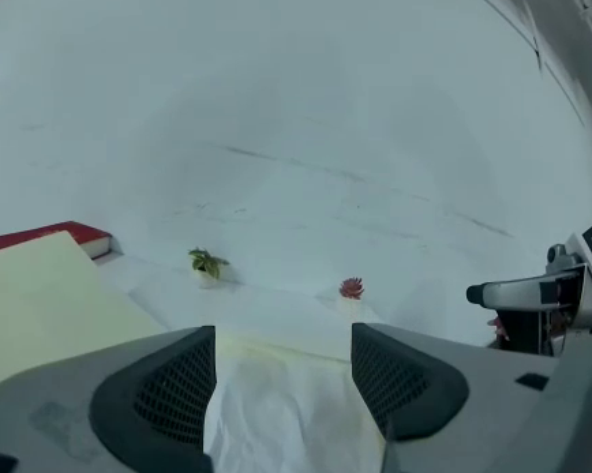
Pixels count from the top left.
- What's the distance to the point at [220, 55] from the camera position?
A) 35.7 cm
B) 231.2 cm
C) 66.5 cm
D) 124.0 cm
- A
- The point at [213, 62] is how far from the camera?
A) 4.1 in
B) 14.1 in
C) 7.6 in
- B
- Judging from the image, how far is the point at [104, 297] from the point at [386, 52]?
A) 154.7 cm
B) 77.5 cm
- B
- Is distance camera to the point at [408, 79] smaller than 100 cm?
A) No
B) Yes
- B
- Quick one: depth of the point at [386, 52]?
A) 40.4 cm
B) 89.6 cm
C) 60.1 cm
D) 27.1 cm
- A
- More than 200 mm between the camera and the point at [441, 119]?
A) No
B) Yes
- B
